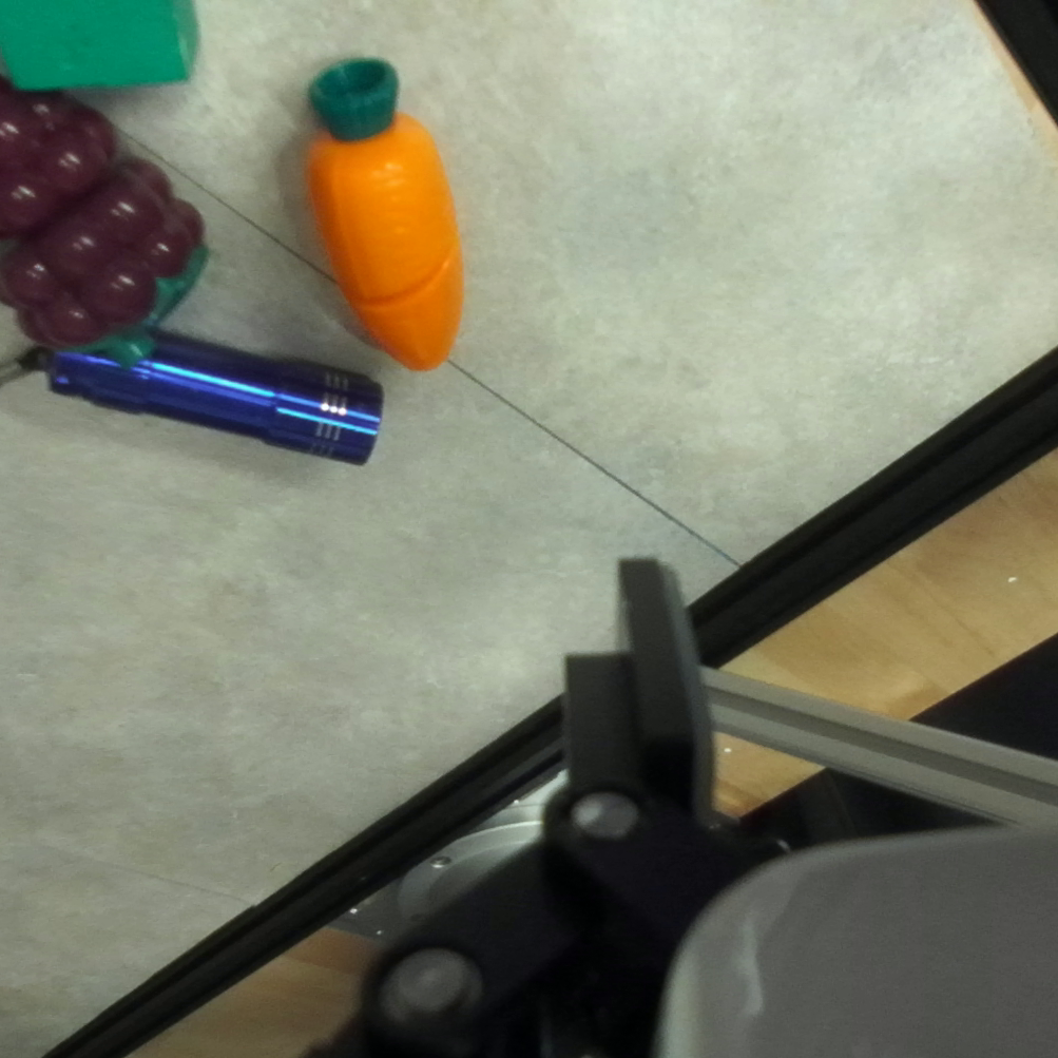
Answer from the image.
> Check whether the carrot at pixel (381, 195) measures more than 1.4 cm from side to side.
yes
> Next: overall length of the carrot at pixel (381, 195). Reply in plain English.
around 7.8 cm
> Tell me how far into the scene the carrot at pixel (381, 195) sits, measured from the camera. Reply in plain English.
I'd estimate 26.5 cm.
